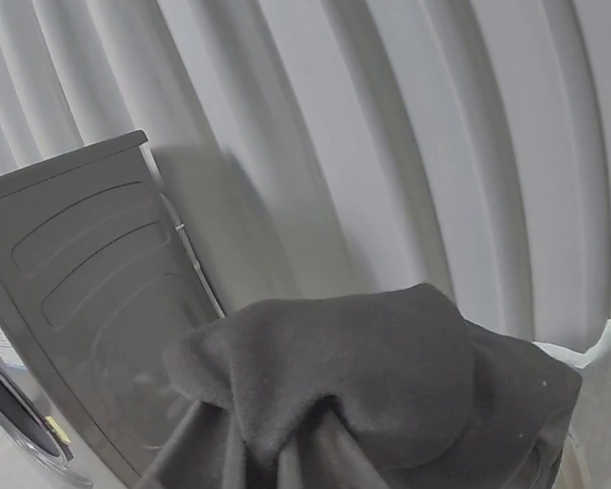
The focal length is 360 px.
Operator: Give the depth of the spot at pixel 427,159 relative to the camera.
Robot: The depth is 27.9 inches.
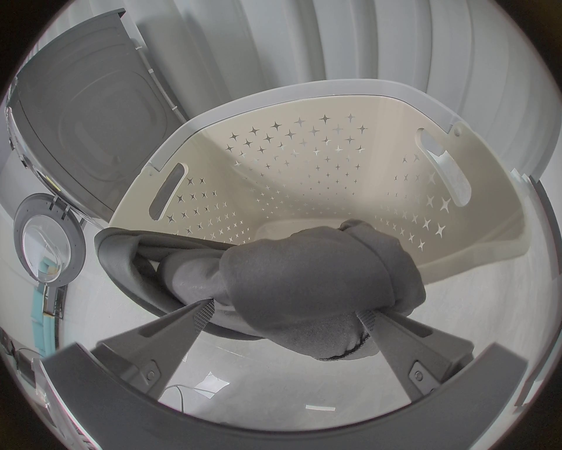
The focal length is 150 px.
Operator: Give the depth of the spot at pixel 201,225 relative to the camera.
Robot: The depth is 10.8 inches.
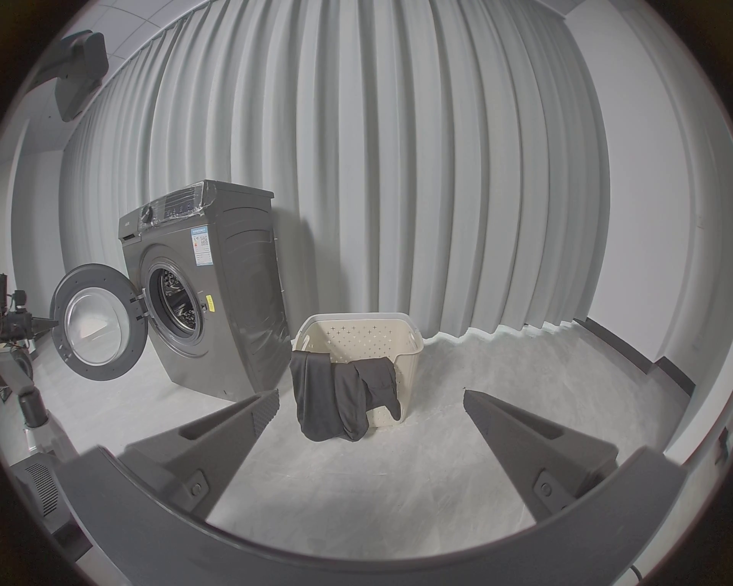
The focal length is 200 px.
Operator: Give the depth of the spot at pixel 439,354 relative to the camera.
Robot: The depth is 40.9 inches.
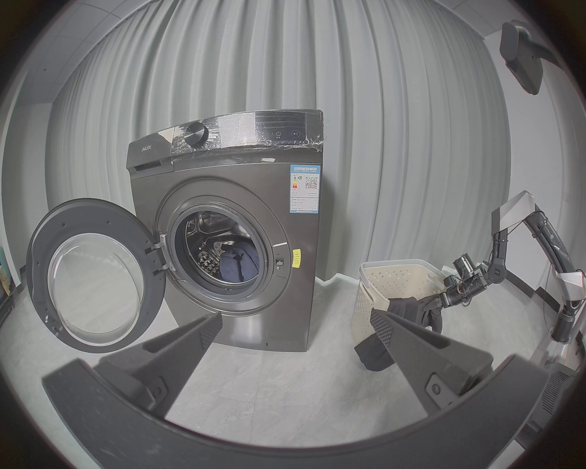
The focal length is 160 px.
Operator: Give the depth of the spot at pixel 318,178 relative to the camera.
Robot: The depth is 13.6 inches.
